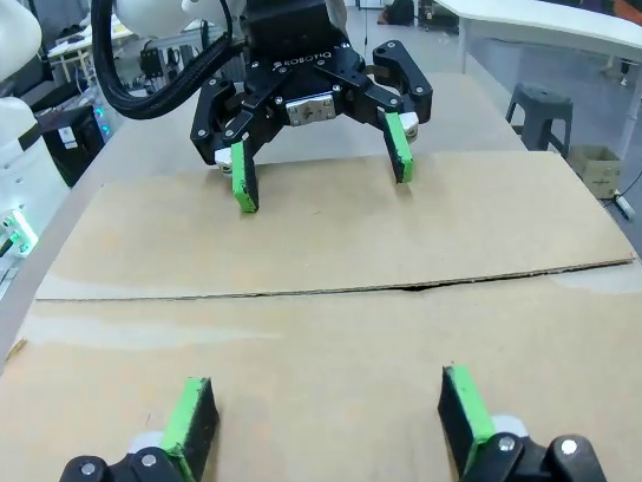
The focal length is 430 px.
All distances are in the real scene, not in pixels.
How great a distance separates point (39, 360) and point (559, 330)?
0.744ft

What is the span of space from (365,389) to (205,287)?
89mm

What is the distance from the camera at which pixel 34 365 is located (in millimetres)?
161

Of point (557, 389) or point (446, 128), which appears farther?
point (446, 128)

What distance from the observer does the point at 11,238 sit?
0.628 meters

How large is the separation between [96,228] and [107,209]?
1.9cm

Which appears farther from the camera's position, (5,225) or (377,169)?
(5,225)

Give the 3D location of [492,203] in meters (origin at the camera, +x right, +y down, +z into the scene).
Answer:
(0.092, -0.021, 0.219)

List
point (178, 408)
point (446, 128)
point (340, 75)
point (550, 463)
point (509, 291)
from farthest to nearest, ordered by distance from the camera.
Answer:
point (446, 128) → point (340, 75) → point (509, 291) → point (178, 408) → point (550, 463)

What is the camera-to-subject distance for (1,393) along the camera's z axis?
0.482 feet

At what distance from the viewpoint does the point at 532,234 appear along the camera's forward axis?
0.198 meters

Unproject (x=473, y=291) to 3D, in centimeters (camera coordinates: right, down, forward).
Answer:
(6.4, 2.0, 17.2)

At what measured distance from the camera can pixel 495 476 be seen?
76 millimetres

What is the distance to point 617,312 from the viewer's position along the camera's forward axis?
0.156 m

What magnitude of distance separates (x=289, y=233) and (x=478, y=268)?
0.092 metres

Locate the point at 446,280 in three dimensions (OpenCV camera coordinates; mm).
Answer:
(54, 16, 178)

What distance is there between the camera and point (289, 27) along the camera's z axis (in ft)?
0.773

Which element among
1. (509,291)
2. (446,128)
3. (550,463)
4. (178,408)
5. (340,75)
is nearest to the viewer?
(550,463)

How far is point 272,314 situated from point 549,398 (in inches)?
4.40

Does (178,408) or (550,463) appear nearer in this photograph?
(550,463)

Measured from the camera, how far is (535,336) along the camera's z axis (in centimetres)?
15.1

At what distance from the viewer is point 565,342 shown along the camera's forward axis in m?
0.148

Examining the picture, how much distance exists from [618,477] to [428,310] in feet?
0.324
